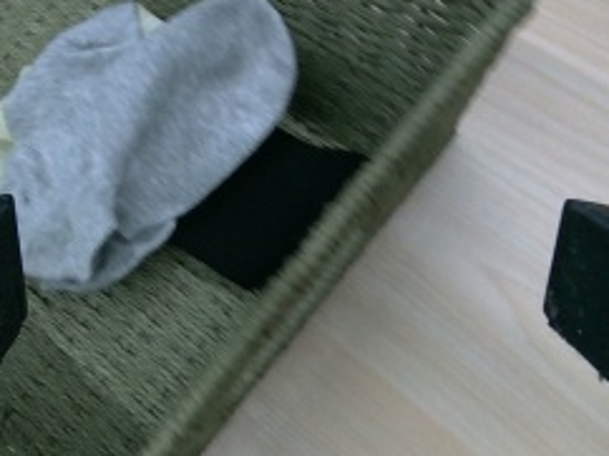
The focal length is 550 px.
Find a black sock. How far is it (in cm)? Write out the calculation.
Pixel: (265, 210)
Endpoints: (209, 265), (319, 147)
Size in the image = sqrt((319 - 209)^2 + (265 - 147)^2) = 161 px
Actual size: about 7.3 cm
Distance = focal length * actual size / size in the image = 550 * 7.3 / 161 = 24.9 cm
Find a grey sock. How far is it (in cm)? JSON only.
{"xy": [144, 127], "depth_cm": 23.7}
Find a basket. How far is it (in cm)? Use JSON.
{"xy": [406, 132], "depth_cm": 15.5}
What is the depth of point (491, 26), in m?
0.158
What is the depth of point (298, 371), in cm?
25.0
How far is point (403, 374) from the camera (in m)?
0.243
